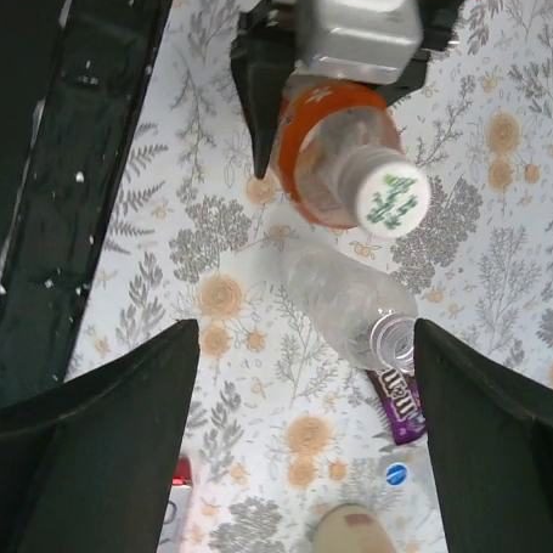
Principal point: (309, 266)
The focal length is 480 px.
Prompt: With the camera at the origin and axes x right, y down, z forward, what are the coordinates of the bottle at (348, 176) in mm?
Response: (14, -33, 177)

